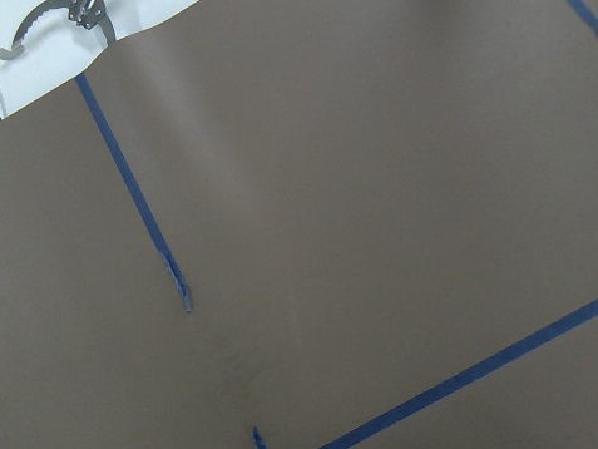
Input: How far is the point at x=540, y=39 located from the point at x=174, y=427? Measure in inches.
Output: 15.8 in
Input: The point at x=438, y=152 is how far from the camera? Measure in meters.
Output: 0.452 m
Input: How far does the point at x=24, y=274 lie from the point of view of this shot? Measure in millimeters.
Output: 477 mm
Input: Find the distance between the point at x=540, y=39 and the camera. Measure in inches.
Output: 18.1 in
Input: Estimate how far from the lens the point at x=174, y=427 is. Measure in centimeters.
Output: 43.3 cm
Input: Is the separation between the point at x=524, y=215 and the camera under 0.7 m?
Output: Yes
